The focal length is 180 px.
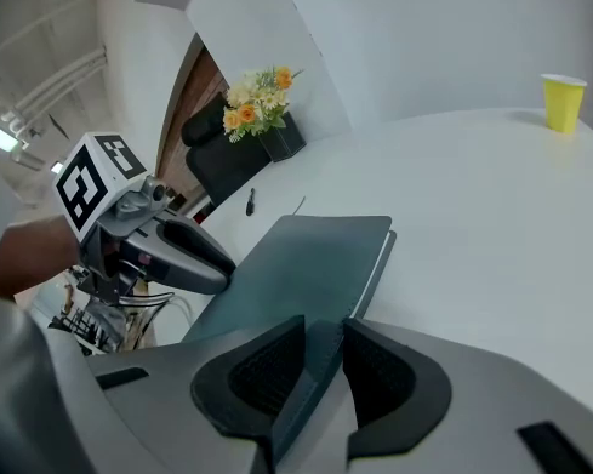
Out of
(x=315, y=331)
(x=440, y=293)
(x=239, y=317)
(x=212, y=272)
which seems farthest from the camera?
(x=212, y=272)

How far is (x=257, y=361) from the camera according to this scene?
2.73 inches

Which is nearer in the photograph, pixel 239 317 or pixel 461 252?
pixel 461 252

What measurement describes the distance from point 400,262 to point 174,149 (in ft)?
8.34

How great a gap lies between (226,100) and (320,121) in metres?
0.58

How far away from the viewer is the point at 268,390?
7.5cm

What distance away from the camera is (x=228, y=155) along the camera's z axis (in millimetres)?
897

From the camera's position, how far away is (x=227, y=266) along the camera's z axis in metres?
0.20

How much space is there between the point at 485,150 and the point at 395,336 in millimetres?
241

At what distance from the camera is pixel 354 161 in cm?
27.9

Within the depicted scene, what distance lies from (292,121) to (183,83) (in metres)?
1.03

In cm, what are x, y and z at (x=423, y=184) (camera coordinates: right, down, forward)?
(13.2, -5.5, 15.9)

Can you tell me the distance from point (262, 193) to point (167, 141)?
2.24 metres

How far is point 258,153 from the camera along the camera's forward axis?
84.5cm

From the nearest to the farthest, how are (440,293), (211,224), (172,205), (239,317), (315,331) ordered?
1. (440,293)
2. (315,331)
3. (239,317)
4. (211,224)
5. (172,205)

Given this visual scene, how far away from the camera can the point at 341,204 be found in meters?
0.21

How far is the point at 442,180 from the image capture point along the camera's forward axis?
5.85 inches

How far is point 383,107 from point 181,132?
103.0 centimetres

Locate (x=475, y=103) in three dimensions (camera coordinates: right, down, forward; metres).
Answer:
(0.361, -0.278, 0.212)

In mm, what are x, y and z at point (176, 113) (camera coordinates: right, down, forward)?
(-1079, -1041, 1280)

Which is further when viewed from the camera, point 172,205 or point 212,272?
point 172,205

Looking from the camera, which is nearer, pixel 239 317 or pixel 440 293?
pixel 440 293

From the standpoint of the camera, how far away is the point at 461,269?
8.9 cm
